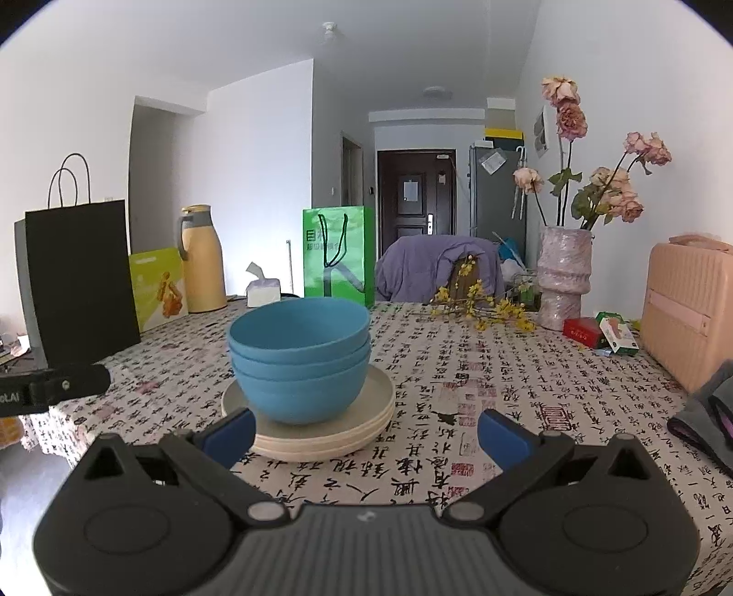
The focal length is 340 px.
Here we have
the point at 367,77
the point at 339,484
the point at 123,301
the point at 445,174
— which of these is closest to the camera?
the point at 339,484

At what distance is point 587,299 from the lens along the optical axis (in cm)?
141.4

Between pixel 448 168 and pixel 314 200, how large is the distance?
9.008 ft

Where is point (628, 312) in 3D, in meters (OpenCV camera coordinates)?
(0.960, -0.065, 0.981)

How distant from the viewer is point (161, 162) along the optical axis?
3.473m

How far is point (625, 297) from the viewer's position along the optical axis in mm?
1015

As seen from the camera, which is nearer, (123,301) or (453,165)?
(123,301)

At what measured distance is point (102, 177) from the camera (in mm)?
2109

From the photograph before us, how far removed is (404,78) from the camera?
10.557ft

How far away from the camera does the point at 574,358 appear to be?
1.978 feet

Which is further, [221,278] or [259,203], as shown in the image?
[259,203]

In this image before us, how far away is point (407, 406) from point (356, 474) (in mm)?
151

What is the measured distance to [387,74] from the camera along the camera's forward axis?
3108 millimetres

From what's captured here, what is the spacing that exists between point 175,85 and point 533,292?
408.5cm

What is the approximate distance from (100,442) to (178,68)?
4046 millimetres

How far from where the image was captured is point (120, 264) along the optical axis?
1.984 ft

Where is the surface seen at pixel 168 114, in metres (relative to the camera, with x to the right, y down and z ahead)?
(-2.626, -2.846, 3.249)
